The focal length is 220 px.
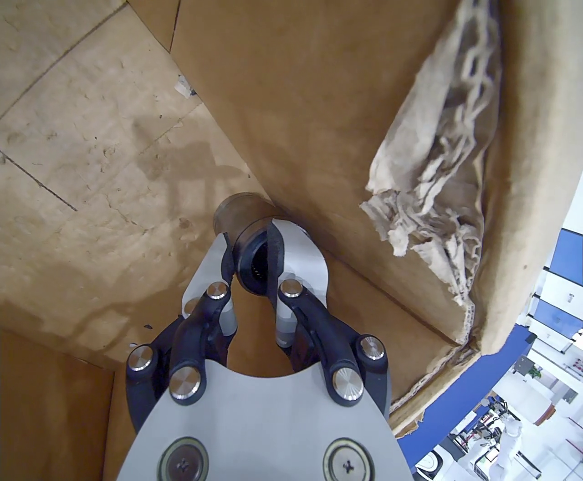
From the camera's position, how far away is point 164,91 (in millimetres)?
134

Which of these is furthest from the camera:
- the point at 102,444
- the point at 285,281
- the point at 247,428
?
the point at 102,444

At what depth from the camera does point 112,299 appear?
6.89 inches

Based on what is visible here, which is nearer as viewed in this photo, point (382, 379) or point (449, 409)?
point (382, 379)

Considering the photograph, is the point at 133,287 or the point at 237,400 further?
the point at 133,287

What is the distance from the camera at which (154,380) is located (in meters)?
0.070

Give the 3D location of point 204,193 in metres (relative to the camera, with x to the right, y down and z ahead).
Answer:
(-0.057, -0.031, 0.170)

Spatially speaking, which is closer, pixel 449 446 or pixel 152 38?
pixel 152 38

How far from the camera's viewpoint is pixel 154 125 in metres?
0.139

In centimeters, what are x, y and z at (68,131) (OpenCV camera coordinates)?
(-12.2, -6.0, 12.3)

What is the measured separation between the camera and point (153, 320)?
197 mm

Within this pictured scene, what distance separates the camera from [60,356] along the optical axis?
0.564 feet

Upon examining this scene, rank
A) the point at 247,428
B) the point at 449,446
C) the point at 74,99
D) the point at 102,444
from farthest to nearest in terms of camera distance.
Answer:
the point at 449,446, the point at 102,444, the point at 74,99, the point at 247,428

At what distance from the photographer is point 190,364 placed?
2.60 inches

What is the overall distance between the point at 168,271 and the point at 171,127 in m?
0.111

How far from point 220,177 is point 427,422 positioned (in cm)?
81.6

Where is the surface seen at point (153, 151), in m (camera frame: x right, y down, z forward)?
(-0.082, -0.055, 0.145)

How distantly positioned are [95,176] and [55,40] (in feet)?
0.247

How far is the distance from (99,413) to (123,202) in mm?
175

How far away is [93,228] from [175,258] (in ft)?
0.190

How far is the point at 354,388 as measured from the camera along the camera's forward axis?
2.44 inches

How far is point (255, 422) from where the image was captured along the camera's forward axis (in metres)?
0.061

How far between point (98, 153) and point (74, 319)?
130mm
